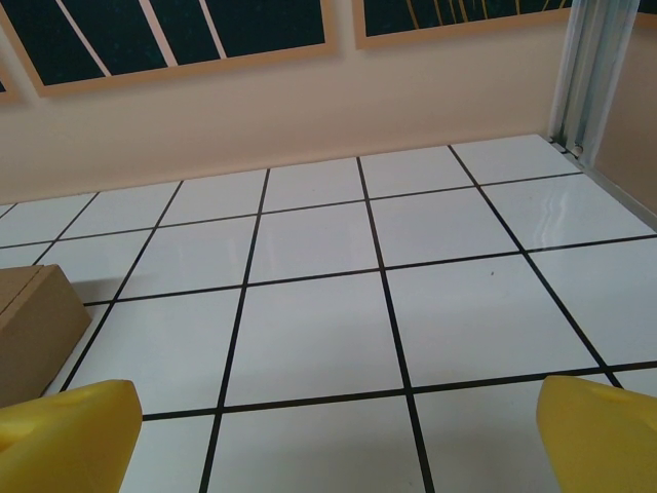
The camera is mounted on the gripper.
Operator: How far is the box seen at <31, 329> from where the picture was taken? In mm, please.
Robot: 232
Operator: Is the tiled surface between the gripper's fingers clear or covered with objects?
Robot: The tiled surface between the fingers is clear.
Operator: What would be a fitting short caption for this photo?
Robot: Yellow gripper above a white tiled surface
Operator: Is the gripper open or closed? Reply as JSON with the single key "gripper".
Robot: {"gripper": "open"}
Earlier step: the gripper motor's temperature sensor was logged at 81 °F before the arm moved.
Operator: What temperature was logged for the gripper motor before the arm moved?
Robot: 81 °F
Operator: How far from the camera would you say pixel <305, 343> is? In mm, please.
Robot: 242
